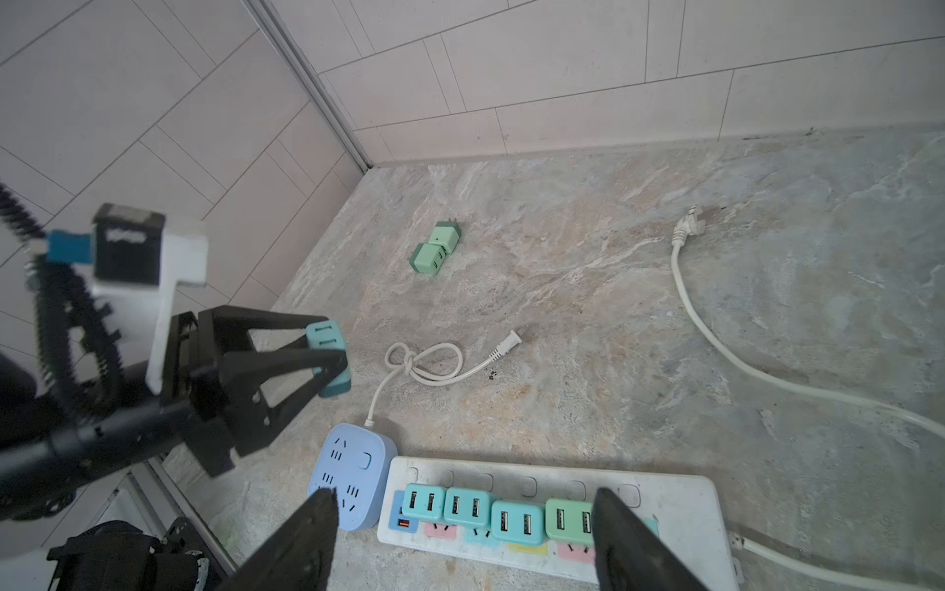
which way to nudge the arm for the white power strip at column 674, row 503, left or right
right
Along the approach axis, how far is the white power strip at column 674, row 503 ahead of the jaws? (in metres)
approx. 0.110 m
